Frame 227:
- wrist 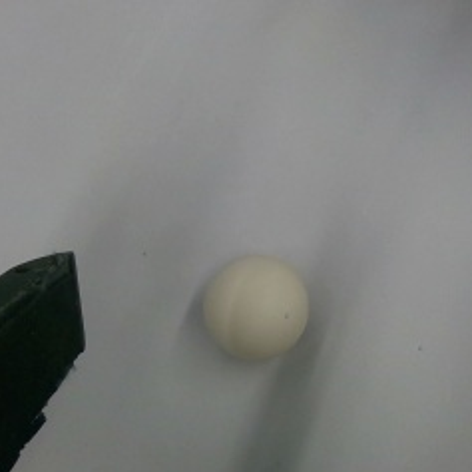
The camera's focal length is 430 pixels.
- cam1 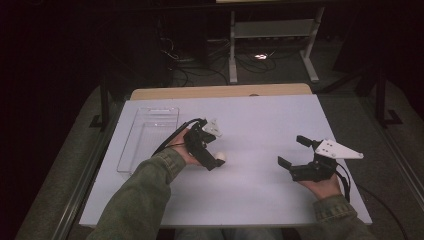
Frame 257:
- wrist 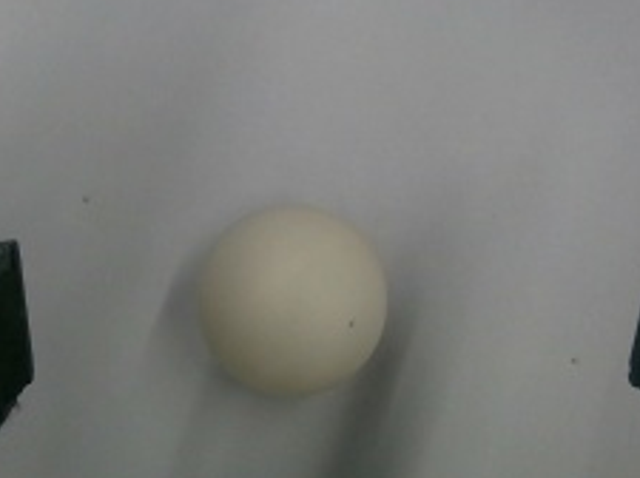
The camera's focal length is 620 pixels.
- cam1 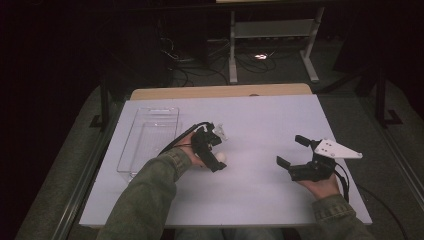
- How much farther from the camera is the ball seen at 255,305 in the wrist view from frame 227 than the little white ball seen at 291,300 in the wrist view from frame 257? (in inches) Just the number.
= 1.4
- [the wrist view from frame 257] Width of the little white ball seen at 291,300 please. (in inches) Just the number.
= 1.5
